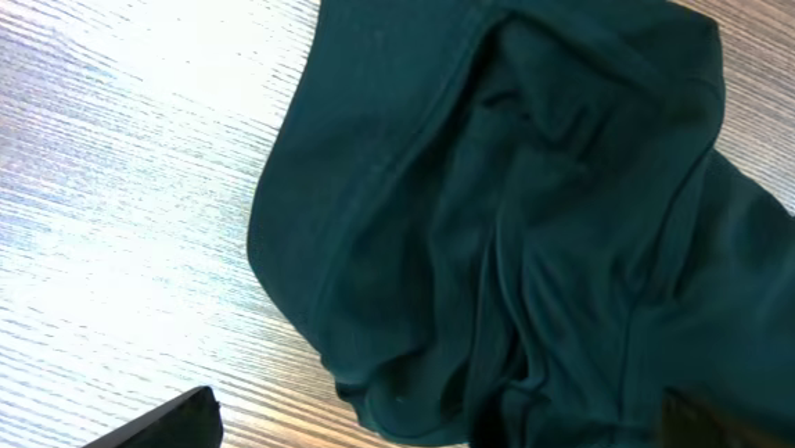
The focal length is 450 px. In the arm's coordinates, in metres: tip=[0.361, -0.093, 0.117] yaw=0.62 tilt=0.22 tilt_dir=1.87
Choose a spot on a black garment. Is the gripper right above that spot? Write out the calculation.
Black garment: pixel (528, 262)
Going straight down, the gripper lands at: (421, 260)
Gap right in the image ~ 0.050 m
Gap up in the image ~ -0.001 m
Image right, in the arm's axes = (cos(yaw), sin(yaw)) = (cos(0.62), sin(0.62)) = (0.814, 0.581)
Image up, in the arm's axes = (-sin(yaw), cos(yaw)) = (-0.581, 0.814)
Move = gap right * image right + gap up * image up = 0.050 * (0.814, 0.581) + (-0.001) * (-0.581, 0.814) = (0.041, 0.028) m
Goal = tip + move = (0.361, -0.093) + (0.041, 0.028) = (0.402, -0.065) m
Length of the move = sqrt(0.041**2 + 0.028**2) = 0.050 m
Lined up (within 0.02 m)? 0.050 >= 0.02, so no
